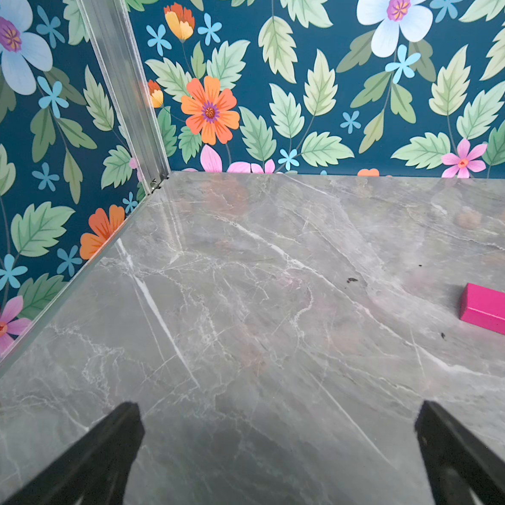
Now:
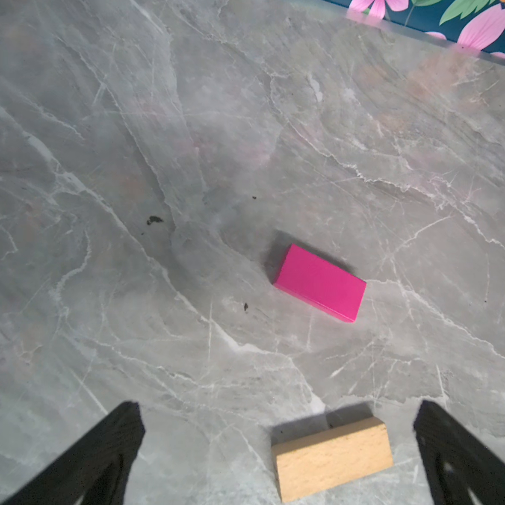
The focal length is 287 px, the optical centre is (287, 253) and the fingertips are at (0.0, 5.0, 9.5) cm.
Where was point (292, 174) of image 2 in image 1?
[444, 251]
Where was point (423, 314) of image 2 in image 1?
out of view
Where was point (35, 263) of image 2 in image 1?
[279, 305]
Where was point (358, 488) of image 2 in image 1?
out of view
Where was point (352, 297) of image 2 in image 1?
out of view
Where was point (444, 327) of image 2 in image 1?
out of view
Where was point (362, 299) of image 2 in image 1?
out of view
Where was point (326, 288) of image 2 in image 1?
out of view
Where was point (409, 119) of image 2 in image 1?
out of view
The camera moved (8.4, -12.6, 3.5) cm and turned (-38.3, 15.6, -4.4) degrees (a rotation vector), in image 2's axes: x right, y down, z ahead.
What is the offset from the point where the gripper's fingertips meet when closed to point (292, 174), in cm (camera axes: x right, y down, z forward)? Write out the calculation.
Same point in image 1: (444, 251)
Lens distortion: small
Corrected for the turn = (444, 251) rotated by (38.3, -15.6, 4.4) degrees = (384, 49)
Disparity in y = 49 − 174 = -125 px
Pixels from centre = 49 − 253 = -204 px
Depth = (focal length × move down − pixels from centre × move ahead) / disparity = (287 × (-12.6) − (-204) × 3.5) / (-125) = (-3616.2 − (-714)) / (-125) = -2902.2 / (-125) = 23.2 cm
Right of the camera ≈ 0.4 cm
Down from the camera ≈ -6.0 cm
From the fingertips = (right, down, depth) − fingertips = (0.4, -6.0, 23.2) − (0.0, 5.0, 9.5) = (0.4, -11.0, 13.7) cm
Would closing now pinch that exact spot? no
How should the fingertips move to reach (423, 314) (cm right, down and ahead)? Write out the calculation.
Same point in image 1: out of view, so can't triangulate
Depth ≈ 22.5 cm
Right of the camera ≈ 10.7 cm
Down from the camera ≈ 4.5 cm
From the fingertips = (right, down, depth) − fingertips = (10.7, 4.5, 22.5) − (0.0, 5.0, 9.5) = (10.7, -0.5, 13.0) cm
Would closing now pinch that exact spot? no
